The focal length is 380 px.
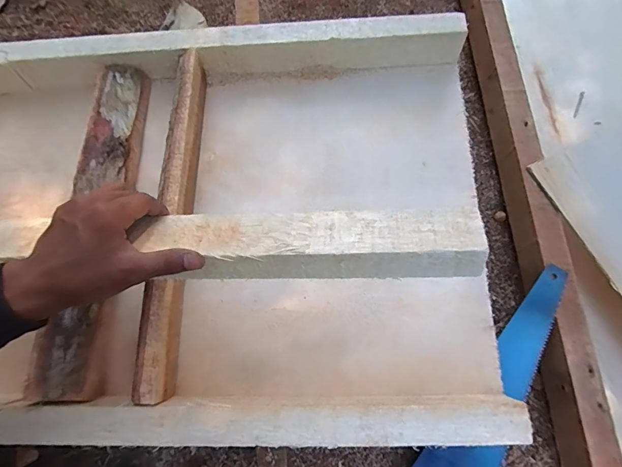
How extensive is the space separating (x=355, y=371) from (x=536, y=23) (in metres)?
0.685

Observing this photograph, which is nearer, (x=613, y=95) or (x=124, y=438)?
(x=124, y=438)

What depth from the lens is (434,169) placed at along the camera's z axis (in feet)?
1.614

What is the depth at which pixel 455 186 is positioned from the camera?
0.482 m

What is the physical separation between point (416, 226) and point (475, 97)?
419mm

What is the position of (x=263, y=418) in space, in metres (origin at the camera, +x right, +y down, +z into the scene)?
(-0.046, 0.179, 0.370)

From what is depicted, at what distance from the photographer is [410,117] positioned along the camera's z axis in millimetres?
514

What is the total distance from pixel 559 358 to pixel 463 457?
0.164 metres

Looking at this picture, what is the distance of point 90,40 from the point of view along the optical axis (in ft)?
1.675

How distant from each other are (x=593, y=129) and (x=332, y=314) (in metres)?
0.530

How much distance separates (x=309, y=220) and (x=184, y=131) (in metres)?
0.219

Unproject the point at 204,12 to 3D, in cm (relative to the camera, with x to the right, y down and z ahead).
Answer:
(-18.9, -39.0, 67.4)

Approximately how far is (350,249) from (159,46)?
1.311 ft

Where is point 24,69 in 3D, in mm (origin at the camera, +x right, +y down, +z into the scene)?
(-398, -228, 530)

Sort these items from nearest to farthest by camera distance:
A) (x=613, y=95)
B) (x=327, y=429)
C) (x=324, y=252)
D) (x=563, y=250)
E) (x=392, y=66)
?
(x=324, y=252) < (x=327, y=429) < (x=563, y=250) < (x=392, y=66) < (x=613, y=95)

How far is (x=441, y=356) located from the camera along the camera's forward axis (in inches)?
16.56

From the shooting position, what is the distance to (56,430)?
380 mm

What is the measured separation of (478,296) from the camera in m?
0.438

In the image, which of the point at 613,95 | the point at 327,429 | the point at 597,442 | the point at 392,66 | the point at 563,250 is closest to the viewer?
the point at 327,429

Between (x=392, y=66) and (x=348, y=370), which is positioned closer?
(x=348, y=370)

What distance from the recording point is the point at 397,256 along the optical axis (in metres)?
0.319

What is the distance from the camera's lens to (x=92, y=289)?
0.318 m
